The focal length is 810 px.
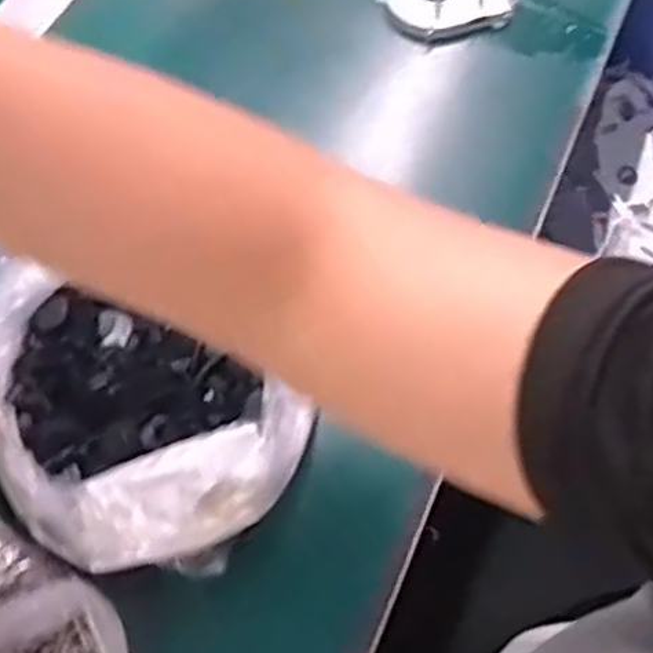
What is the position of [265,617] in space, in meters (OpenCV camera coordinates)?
(-0.028, 0.131, 0.388)

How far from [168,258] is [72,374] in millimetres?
185

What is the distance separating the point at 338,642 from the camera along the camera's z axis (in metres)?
0.389

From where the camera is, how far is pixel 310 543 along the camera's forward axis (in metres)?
0.398

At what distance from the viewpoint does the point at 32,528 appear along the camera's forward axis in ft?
1.251

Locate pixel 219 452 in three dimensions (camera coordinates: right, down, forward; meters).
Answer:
(-0.049, 0.057, 0.383)

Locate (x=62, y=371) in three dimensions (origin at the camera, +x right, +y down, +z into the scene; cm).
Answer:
(-13.5, 2.2, 41.8)

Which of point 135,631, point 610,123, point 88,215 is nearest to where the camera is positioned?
point 88,215

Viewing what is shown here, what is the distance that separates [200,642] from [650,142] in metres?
0.679

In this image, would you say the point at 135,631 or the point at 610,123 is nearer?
the point at 135,631

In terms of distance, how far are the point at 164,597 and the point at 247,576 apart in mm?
38

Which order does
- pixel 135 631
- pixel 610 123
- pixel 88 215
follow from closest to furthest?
pixel 88 215 < pixel 135 631 < pixel 610 123

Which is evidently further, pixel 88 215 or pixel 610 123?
pixel 610 123

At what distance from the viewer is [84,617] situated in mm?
376

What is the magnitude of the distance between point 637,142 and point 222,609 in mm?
655

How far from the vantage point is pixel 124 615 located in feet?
1.246

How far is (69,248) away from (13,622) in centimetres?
20.2

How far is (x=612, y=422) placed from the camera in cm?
19.1

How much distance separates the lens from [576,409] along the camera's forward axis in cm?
19.5

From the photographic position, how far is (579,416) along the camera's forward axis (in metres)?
0.195

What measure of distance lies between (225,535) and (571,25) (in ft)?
1.314

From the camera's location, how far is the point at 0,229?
0.242 meters
